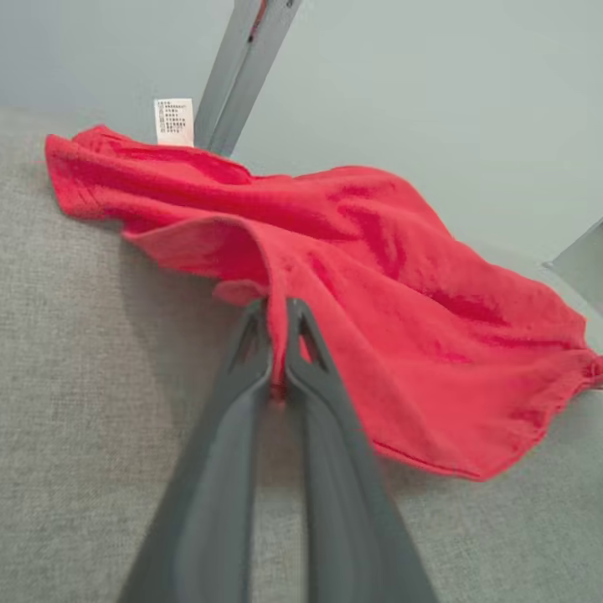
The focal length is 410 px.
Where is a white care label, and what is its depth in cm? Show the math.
Position in the image: (174, 114)
Opposite edges: (173, 99), (175, 145)
Size in the image = sqrt((175 - 173)^2 + (145 - 99)^2) = 46 px
Physical size: about 3.1 cm
Depth = focal length * physical size / size in the image = 410 * 3.1 / 46 = 27.6 cm
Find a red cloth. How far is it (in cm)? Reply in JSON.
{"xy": [464, 358], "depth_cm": 26.7}
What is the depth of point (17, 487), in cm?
12.7
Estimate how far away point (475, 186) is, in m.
0.834
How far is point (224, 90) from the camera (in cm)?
58.6
